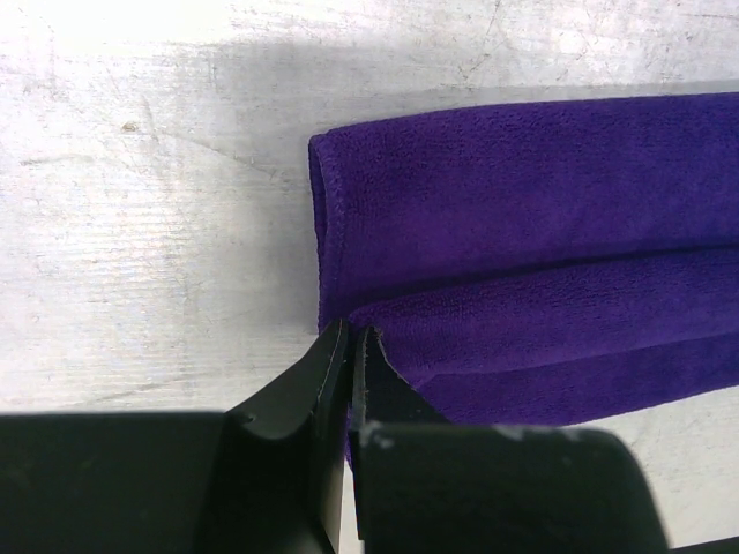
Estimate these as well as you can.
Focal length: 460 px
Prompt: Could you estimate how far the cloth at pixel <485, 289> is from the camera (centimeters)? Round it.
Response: 17 cm

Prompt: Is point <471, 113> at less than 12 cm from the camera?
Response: No

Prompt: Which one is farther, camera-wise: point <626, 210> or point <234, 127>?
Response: Point <626, 210>

